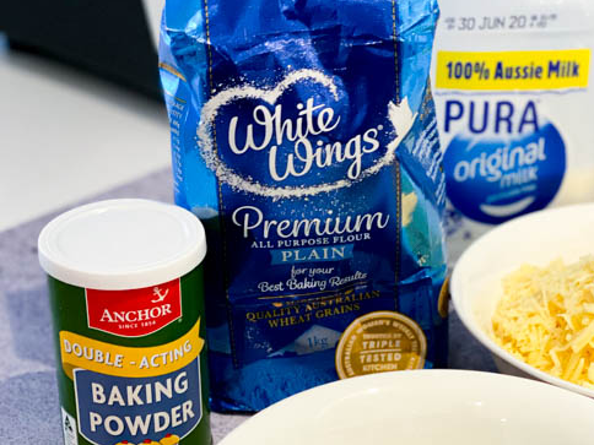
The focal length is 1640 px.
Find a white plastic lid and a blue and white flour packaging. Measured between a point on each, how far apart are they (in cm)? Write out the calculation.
White plastic lid: pixel (122, 244), depth ≈ 55.8 cm
Blue and white flour packaging: pixel (311, 140), depth ≈ 58.1 cm
Offset across the image ≈ 7.4 cm
Depth offset = 58.1 - 55.8 = 2.3 cm
Distance = √(offset across the image² + depth offset²) = √(7.4² + 2.3²) = 7.7 cm
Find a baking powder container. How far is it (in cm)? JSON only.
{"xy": [129, 334], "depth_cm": 54.7}
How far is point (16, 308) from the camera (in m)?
0.70
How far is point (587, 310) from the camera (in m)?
0.58
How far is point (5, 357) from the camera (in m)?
0.67
